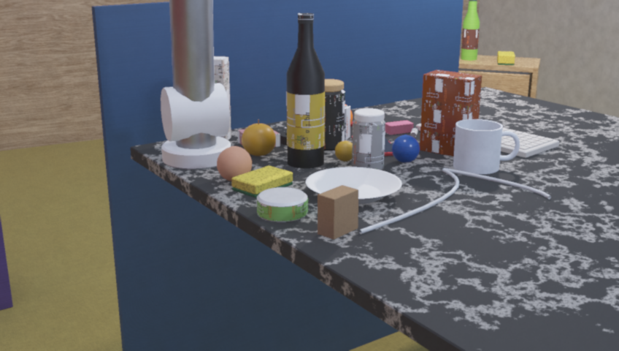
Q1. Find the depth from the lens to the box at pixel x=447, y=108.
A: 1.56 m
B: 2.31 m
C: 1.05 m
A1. A

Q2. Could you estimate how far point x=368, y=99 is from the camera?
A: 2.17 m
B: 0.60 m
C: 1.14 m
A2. A

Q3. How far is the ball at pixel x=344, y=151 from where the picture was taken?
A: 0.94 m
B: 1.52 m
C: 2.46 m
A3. B

